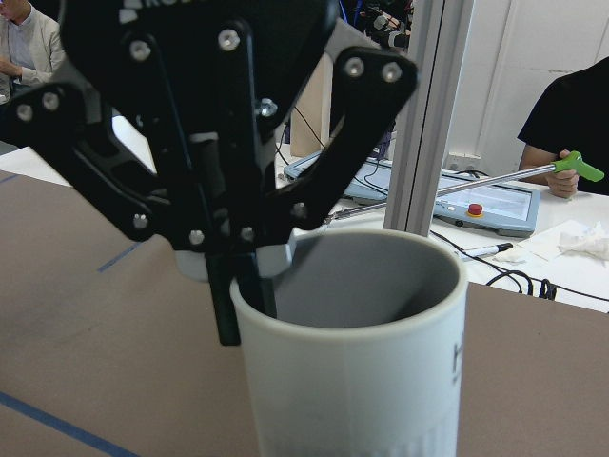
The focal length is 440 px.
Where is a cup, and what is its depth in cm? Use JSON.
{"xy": [362, 380], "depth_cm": 14.3}
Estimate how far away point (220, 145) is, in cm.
15.2
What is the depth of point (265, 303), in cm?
18.1
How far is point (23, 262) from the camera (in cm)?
64.3
